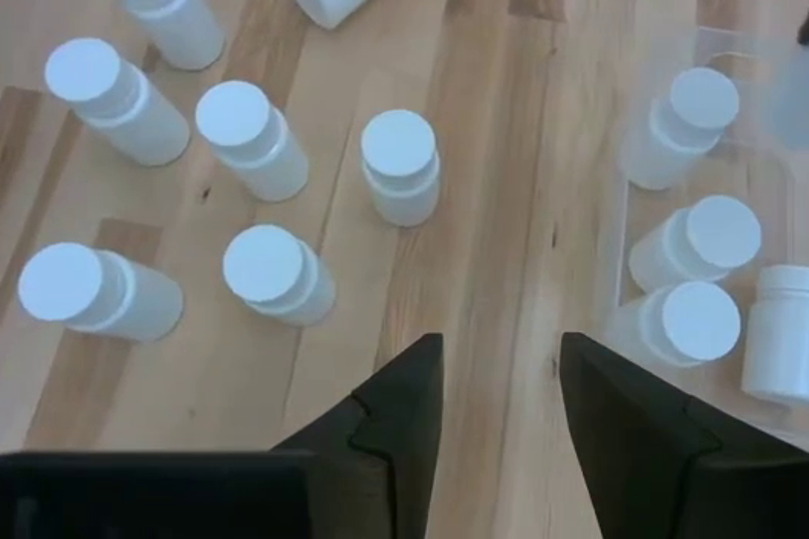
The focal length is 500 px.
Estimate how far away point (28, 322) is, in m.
0.280
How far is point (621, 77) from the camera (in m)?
0.333
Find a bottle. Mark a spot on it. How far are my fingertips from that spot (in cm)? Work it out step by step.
Where the fingertips would meet: pixel (504, 351), depth ≈ 10.9 cm
Bottle: pixel (109, 94), depth ≈ 24.3 cm
Forward = object depth - fingertip depth = 24.3 - 10.9 = 13.4 cm
Right of the fingertips ≈ -18.1 cm
Down from the fingertips ≈ -10.3 cm
Distance = √(forward² + right² + down²) = √(13.4² + (-18.1)² + (-10.3)²) = 24.8 cm
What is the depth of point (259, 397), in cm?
27.5
